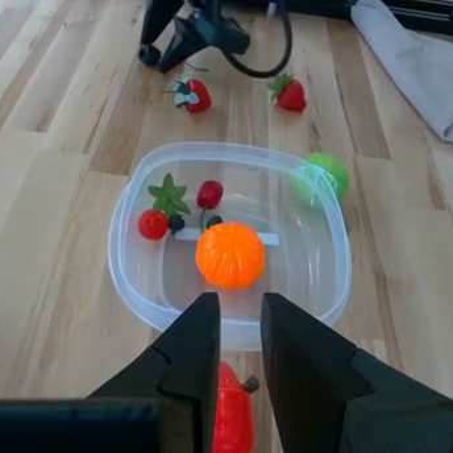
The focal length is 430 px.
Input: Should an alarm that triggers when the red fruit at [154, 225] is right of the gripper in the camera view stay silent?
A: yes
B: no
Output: A
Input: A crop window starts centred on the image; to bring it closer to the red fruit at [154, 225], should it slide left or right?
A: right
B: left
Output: B
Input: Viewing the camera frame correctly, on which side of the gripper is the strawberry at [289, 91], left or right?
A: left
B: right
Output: B
